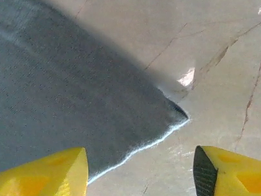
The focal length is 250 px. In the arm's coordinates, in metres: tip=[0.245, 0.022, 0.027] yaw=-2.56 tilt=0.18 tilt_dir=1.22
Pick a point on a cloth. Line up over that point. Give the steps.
Cloth: at (11, 90)
Going straight down, the gripper lands at: (146, 122)
Gap right in the image ≈ -0.060 m
Gap up in the image ≈ 0.011 m
Image right, in the arm's axes = (cos(yaw), sin(yaw)) = (cos(-2.56), sin(-2.56)) = (-0.836, -0.549)
Image up, in the arm's axes = (-sin(yaw), cos(yaw)) = (0.549, -0.836)
Move = gap right · image right + gap up · image up = -0.060 · (-0.836, -0.549) + 0.011 · (0.549, -0.836) = (0.056, 0.024) m
Goal = tip + move = (0.245, 0.022) + (0.056, 0.024) = (0.301, 0.046) m
Length of the move = √(0.056² + 0.024²) = 0.061 m
Lined up before the move (within 0.02 m)? 0.061 ≥ 0.02, so no
